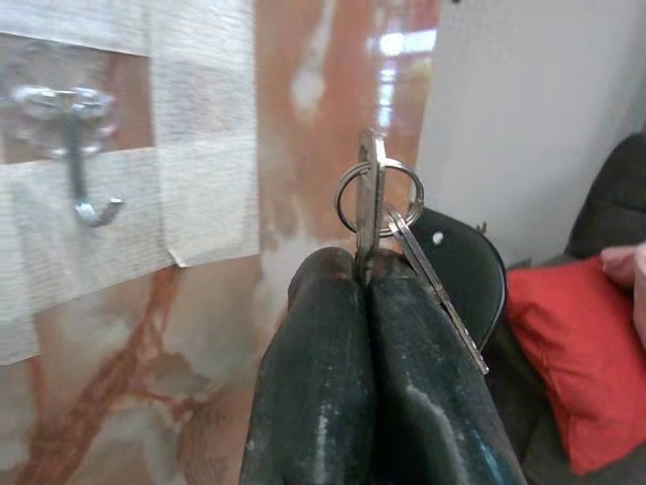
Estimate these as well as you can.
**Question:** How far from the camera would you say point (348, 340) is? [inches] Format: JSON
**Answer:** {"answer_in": 2.3}

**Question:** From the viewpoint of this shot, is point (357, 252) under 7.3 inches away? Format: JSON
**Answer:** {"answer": true}

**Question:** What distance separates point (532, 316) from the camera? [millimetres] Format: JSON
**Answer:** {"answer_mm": 761}

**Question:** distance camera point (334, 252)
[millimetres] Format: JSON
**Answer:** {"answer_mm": 89}

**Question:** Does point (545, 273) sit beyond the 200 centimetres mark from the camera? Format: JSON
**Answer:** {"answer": false}

